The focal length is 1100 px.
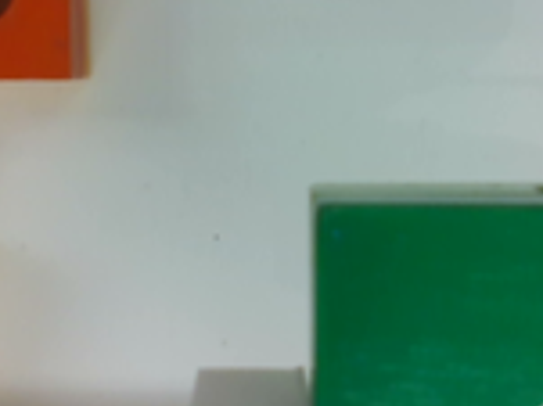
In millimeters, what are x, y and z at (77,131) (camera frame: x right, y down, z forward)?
(-47, -18, 268)

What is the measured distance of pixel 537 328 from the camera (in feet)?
0.37

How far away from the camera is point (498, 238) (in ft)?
0.37

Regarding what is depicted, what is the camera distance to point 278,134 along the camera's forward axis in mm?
269

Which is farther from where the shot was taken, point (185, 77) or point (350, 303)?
point (185, 77)

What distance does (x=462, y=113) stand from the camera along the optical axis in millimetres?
269

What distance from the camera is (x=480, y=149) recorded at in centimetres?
27.0

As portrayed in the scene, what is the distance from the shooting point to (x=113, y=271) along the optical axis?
0.27m

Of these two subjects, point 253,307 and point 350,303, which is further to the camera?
point 253,307

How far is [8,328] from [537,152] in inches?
5.36

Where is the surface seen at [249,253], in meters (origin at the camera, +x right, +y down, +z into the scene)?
(-0.005, 0.012, 0.272)

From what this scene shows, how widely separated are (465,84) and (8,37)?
10.9cm

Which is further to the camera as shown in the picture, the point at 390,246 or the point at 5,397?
the point at 5,397

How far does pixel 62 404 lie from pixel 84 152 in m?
0.06

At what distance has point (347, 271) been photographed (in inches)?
4.45

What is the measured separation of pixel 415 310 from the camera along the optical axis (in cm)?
11.3

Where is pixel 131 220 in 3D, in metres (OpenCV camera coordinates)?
(-0.034, 0.004, 0.271)

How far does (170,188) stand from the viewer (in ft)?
0.89

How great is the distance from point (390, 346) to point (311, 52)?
0.16 m

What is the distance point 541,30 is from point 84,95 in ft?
0.37

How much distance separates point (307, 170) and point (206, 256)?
0.03 meters
